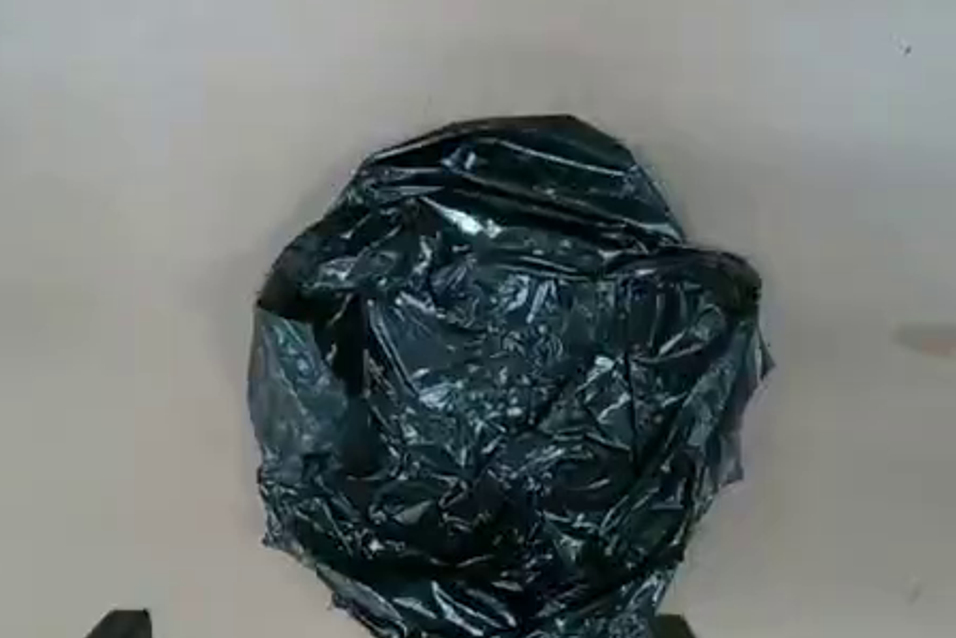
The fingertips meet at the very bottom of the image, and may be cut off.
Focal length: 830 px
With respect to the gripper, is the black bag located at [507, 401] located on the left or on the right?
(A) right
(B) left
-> A
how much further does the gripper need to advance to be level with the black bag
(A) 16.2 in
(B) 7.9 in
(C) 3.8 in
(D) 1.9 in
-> A
